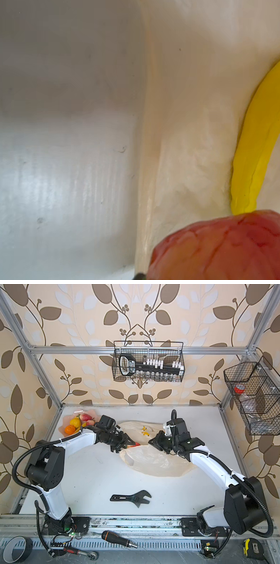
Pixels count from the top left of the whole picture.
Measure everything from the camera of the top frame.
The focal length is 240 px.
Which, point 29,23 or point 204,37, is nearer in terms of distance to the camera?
point 29,23

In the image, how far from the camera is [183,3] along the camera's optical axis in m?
0.134

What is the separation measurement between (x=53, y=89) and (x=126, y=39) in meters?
0.040

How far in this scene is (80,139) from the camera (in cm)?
13.8

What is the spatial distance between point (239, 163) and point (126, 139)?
120 millimetres

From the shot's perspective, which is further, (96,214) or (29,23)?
(96,214)

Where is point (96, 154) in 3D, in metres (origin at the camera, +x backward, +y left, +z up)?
(-0.146, 0.022, -0.008)

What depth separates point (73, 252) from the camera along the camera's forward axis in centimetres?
16.5

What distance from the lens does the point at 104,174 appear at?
0.154 meters

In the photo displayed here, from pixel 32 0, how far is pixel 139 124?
0.070m

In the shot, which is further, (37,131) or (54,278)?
(54,278)

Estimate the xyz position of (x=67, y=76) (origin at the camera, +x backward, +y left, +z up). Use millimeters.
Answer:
(-123, 29, 26)

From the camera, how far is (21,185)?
0.438 ft

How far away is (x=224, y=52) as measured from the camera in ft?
0.530

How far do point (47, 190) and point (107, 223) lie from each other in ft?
0.154

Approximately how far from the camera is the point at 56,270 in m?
0.164

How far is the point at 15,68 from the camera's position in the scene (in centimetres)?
11.4
